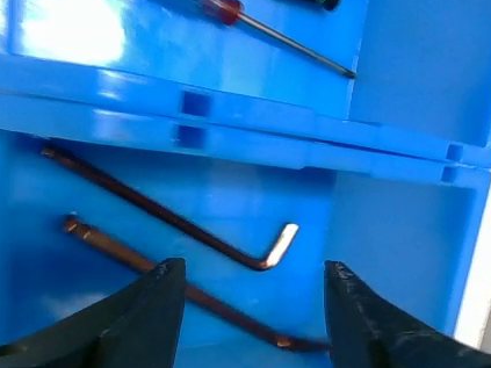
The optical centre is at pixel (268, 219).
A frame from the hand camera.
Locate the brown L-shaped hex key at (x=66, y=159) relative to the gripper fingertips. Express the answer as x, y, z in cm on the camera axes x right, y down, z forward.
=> -9.4, -4.6, 7.4
